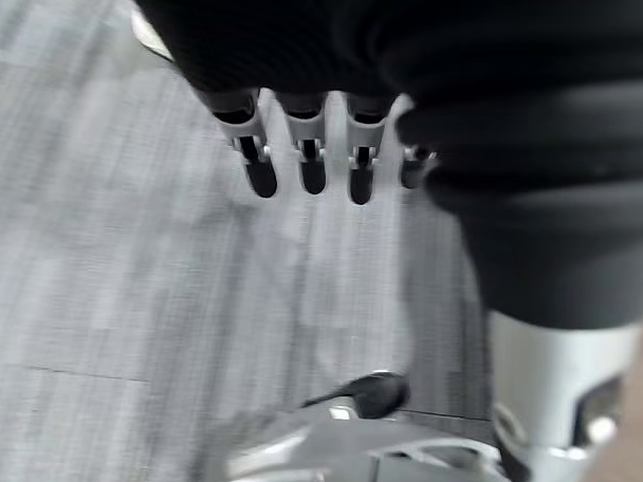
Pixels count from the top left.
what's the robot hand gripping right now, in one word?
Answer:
nothing
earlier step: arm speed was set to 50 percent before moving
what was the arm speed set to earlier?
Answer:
50 percent
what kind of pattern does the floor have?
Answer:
streaky wood grain planks
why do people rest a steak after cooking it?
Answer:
to keep the juices in
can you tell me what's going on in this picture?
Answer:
a robot hand with black and silver fingers hangs over a grey wood-look floor, with a blurry silver and black object near the bottom.
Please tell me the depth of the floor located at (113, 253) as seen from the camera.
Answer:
0.552 metres
